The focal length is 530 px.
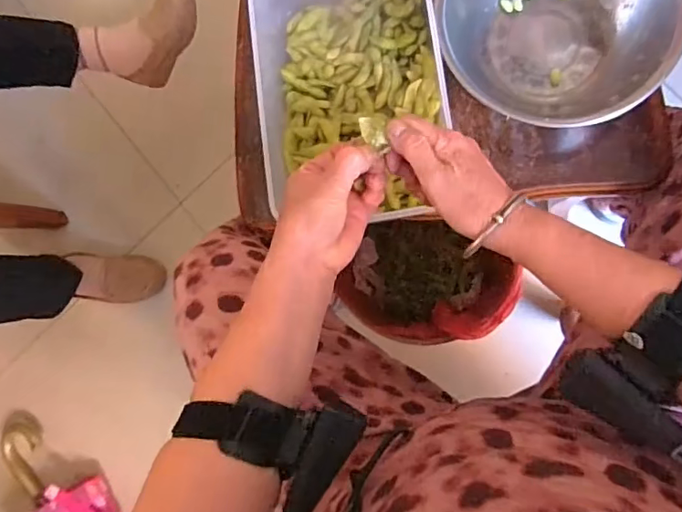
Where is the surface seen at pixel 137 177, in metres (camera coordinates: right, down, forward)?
(-0.467, -0.187, 1.241)

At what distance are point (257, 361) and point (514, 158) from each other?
1.050ft

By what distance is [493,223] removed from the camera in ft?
1.099

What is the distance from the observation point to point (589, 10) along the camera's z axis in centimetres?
49.7

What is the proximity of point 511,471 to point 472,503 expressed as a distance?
0.031 m

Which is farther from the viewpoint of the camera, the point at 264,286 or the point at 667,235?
the point at 667,235

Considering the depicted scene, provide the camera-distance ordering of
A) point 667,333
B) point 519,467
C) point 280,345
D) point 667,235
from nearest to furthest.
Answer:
point 667,333, point 519,467, point 280,345, point 667,235

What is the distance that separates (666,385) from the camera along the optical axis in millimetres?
294

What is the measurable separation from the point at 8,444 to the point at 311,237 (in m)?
1.080

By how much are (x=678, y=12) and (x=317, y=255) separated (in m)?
0.370

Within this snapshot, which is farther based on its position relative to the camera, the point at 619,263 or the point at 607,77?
the point at 607,77

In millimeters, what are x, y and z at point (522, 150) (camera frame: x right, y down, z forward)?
(180, -106, 502)

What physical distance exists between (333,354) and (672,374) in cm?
28.2

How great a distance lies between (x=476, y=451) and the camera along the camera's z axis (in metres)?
0.344

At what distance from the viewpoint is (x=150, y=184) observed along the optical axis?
126.2 centimetres

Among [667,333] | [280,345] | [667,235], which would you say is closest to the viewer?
[667,333]

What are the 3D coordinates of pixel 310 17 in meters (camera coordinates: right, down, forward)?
(-0.032, -0.258, 0.547)

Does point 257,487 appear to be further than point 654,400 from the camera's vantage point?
Yes

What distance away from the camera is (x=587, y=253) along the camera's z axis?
31.6cm

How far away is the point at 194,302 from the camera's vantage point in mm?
496

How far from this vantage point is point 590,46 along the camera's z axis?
0.502 m

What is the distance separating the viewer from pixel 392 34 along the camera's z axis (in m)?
0.522

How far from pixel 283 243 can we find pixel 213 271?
0.175m
